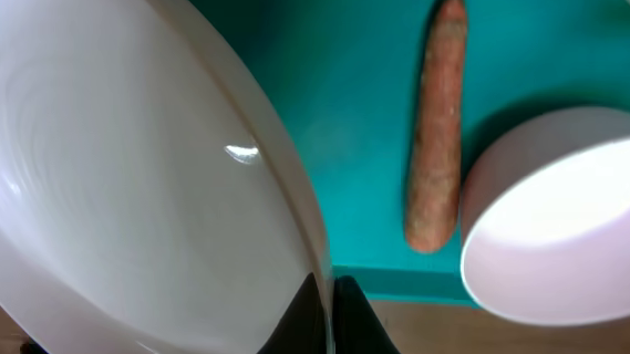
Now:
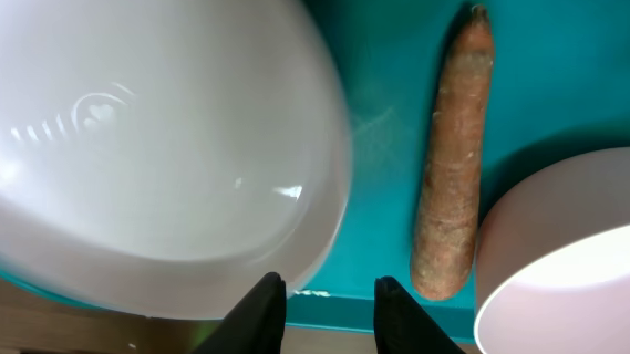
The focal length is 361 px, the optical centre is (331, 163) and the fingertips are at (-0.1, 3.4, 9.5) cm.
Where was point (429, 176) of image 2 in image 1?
[419, 133]
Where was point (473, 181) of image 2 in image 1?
[455, 136]
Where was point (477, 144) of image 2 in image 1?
[457, 102]
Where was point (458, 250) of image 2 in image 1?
[445, 199]
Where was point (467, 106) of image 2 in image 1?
[448, 67]
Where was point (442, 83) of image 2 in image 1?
[427, 50]
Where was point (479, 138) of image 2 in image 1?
[459, 97]
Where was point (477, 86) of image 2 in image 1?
[455, 50]
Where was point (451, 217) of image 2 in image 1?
[437, 168]
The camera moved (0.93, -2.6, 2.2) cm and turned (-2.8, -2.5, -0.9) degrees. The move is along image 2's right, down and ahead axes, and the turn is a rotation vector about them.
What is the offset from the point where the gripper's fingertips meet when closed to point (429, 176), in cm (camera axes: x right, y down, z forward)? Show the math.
In image 1: (419, 133)
Lens distortion: small
Corrected for the turn = (419, 133) rotated by (2.8, 2.5, 0.9) degrees = (437, 116)
Disparity in y = 116 − 176 = -60 px
Pixels from centre = 116 − 163 = -47 px
Depth = (focal length × move down − pixels from centre × move ahead) ÷ disparity = (361 × (-2.6) − (-47) × 2.2) ÷ (-60) = (-938.6 − (-103.4)) ÷ (-60) = -835.2 ÷ (-60) = 13.9 cm
Right of the camera = (x − centre x) × depth ÷ focal length = (429 − 331) × 13.9 ÷ 361 = 3.8 cm
Down from the camera = (y − centre y) × depth ÷ focal length = (176 − 163) × 13.9 ÷ 361 = 0.5 cm
From the fingertips = (right, down, depth) − fingertips = (3.8, 0.5, 13.9) − (-0.1, 3.4, 9.5) = (3.9, -2.9, 4.4) cm
If I closed now, would that point be between the fingertips? no
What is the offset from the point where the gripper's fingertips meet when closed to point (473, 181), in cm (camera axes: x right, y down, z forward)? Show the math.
In image 1: (455, 136)
Lens distortion: small
Corrected for the turn = (455, 136) rotated by (2.8, 2.5, 0.9) degrees = (474, 120)
Disparity in y = 120 − 181 = -61 px
Pixels from centre = 120 − 163 = -43 px
Depth = (focal length × move down − pixels from centre × move ahead) ÷ disparity = (361 × (-2.6) − (-43) × 2.2) ÷ (-61) = (-938.6 − (-94.6)) ÷ (-61) = -844 ÷ (-61) = 13.8 cm
Right of the camera = (x − centre x) × depth ÷ focal length = (473 − 331) × 13.8 ÷ 361 = 5.4 cm
Down from the camera = (y − centre y) × depth ÷ focal length = (181 − 163) × 13.8 ÷ 361 = 0.7 cm
From the fingertips = (right, down, depth) − fingertips = (5.4, 0.7, 13.8) − (-0.1, 3.4, 9.5) = (5.5, -2.7, 4.3) cm
If I closed now, would that point be between the fingertips? no
